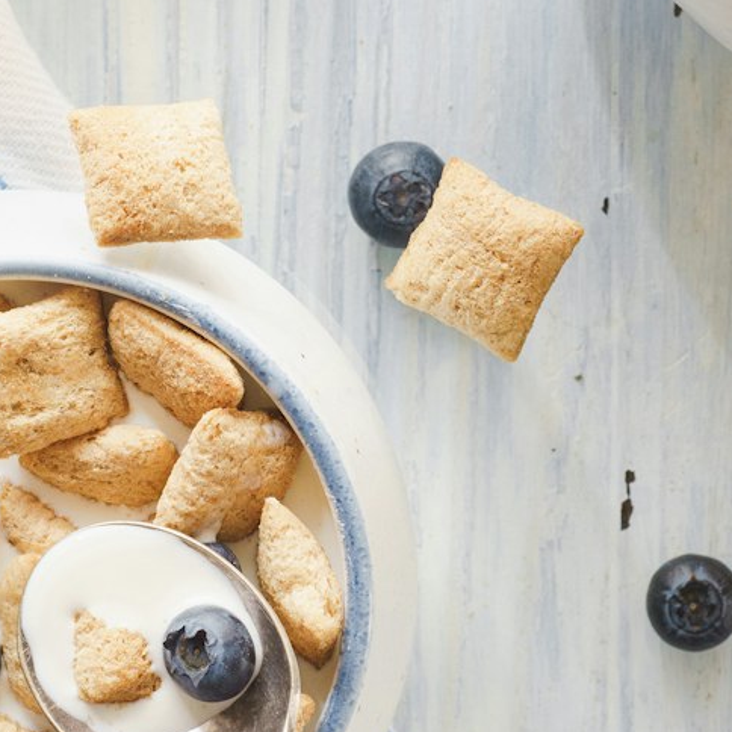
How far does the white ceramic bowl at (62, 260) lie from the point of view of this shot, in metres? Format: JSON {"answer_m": 0.442}
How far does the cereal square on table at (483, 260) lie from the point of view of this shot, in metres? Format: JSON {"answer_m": 0.480}
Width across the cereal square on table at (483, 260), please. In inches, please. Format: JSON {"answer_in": 1.0}
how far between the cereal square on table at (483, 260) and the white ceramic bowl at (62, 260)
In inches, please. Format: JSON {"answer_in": 3.0}
